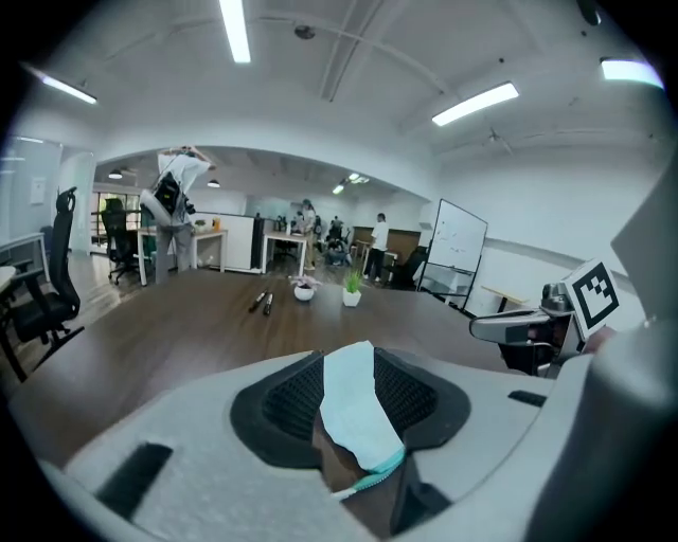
Identify the one closer to the camera: the spot at x=298, y=246 or the spot at x=459, y=210.
The spot at x=459, y=210.
Identify the one closer to the camera: the spot at x=473, y=291 or the spot at x=389, y=176.
The spot at x=473, y=291.
what depth is the spot at x=414, y=277 at
About 3.03m.
If you stretched a string from the spot at x=389, y=176 straight to the spot at x=435, y=151, how long would it be?
About 1.33m.
